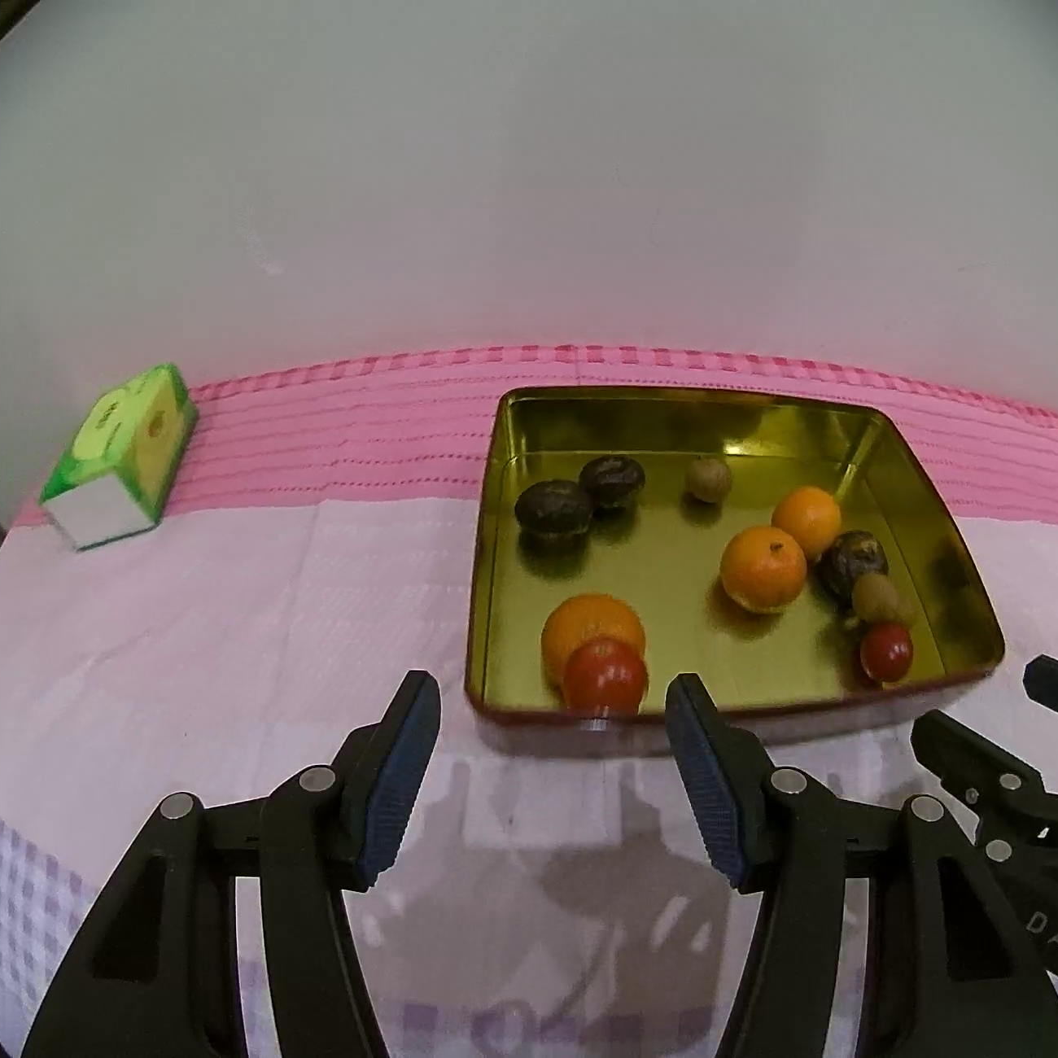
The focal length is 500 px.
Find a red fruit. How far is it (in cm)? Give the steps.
Pixel: (605, 676)
Edges: (563, 670), (647, 684)
Span in the image = sqrt((647 - 563)^2 + (684 - 670)^2) = 85 px
Actual span: about 2.8 cm
Distance from the camera = focal length * actual span / span in the image = 500 * 2.8 / 85 = 16.5 cm
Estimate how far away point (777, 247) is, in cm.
28.9
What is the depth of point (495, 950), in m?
0.14
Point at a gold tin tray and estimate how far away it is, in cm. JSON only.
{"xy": [947, 530], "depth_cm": 19.7}
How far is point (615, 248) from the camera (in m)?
0.30
